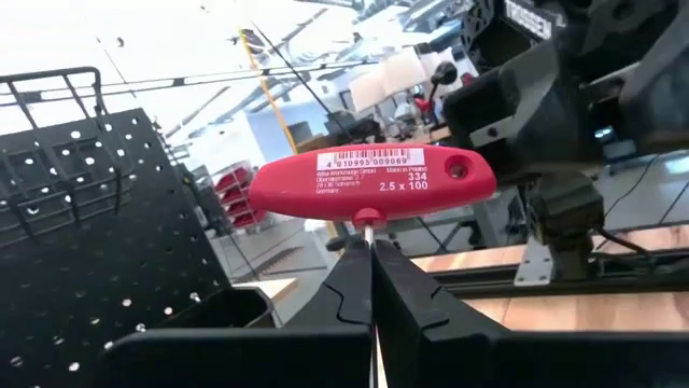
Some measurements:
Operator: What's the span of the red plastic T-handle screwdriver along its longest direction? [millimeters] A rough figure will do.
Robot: 79
